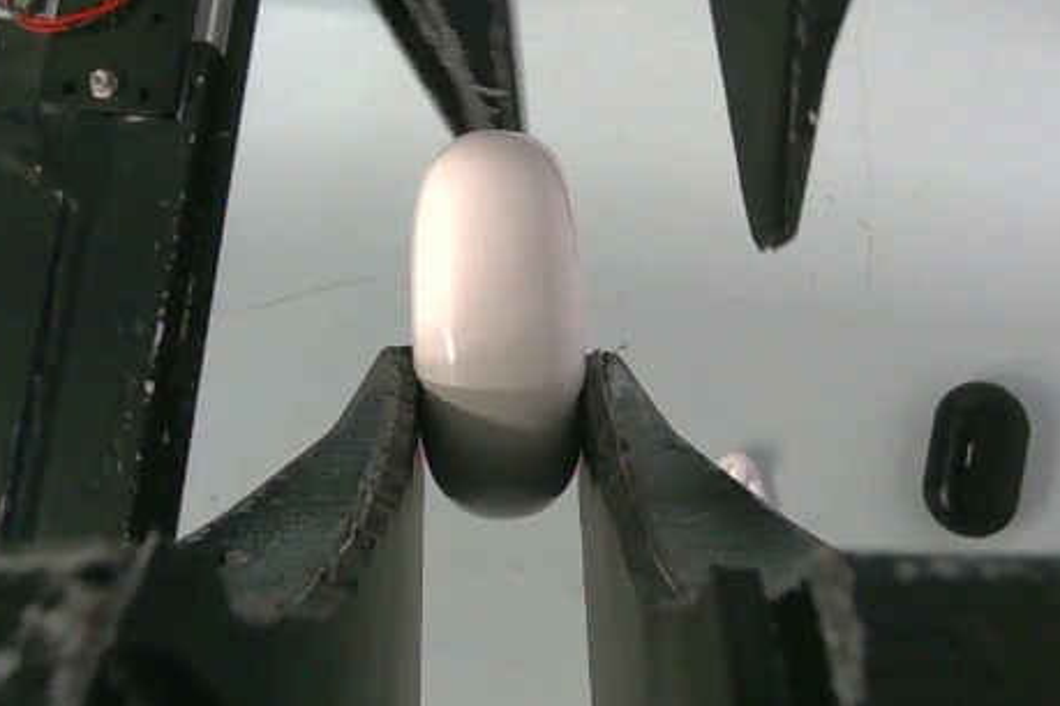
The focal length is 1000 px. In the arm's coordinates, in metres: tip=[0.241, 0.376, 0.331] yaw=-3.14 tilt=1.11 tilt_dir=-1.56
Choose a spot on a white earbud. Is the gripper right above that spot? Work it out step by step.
White earbud: pixel (495, 259)
Where the gripper would land: (510, 371)
Gap right in the picture ≈ -0.001 m
Gap up in the picture ≈ 0.011 m
Picture right, in the arm's axes = (cos(yaw), sin(yaw)) = (cos(-3.14), sin(-3.14)) = (-1.000, -0.002)
Picture up, in the arm's axes = (-sin(yaw), cos(yaw)) = (0.002, -1.000)
Move = gap right × picture right + gap up × picture up = -0.001 × (-1.000, -0.002) + 0.011 × (0.002, -1.000) = (0.001, -0.011) m
Goal = tip + move = (0.241, 0.376) + (0.001, -0.011) = (0.242, 0.365) m
Length of the move = √(0.001² + (-0.011)²) = 0.011 m
Lined up (within 0.02 m)? 0.011 < 0.02, so yes
